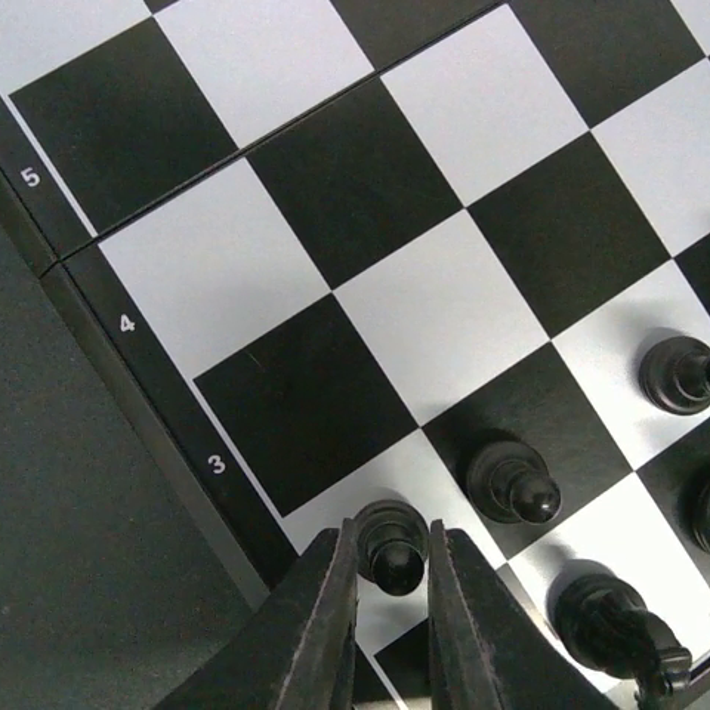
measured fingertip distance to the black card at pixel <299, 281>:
Not in view.
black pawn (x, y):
<391, 524>
